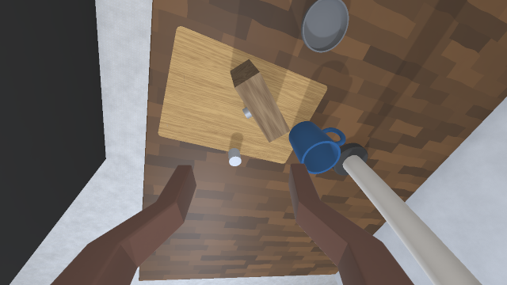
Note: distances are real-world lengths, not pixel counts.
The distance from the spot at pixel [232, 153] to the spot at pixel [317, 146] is 18.8cm.
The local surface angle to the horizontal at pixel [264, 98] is 0°.
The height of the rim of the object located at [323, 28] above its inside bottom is 1.4cm.
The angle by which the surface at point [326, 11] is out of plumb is 90°.
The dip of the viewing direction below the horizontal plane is 56°.
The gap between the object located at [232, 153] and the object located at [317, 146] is 11.2cm.
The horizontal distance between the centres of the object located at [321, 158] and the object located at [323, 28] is 21.3cm.
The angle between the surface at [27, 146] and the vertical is 0°.
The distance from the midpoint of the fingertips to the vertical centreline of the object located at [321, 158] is 21.7cm.
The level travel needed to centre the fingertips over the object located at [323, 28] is 18.2cm.
